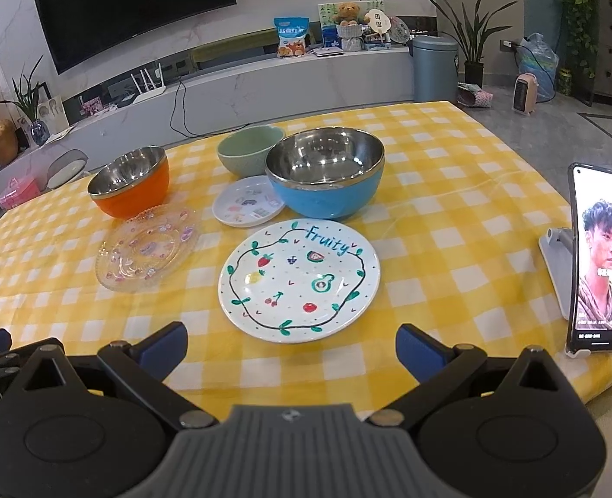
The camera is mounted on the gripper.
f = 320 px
Tell me which of pixel (x=333, y=372) and pixel (x=381, y=11) is more distant from the lens. Reply in plain English. That would be pixel (x=381, y=11).
Give the depth of pixel (x=524, y=265) relative to the camera. Reply in plain English. 26.2 cm or so.
what is distance of pixel (x=297, y=200) to the camera
Reply in plain English. 30.7 cm or so.
what depth is pixel (x=333, y=211) at
Reply in plain English. Pixel (x=333, y=211) sits about 31.2 cm away.
How far away from the viewer does pixel (x=501, y=149) sit? Reply in plain English. 41.7 cm.
Say the depth of pixel (x=106, y=272). Reply in plain English. Looks like 34.0 cm.
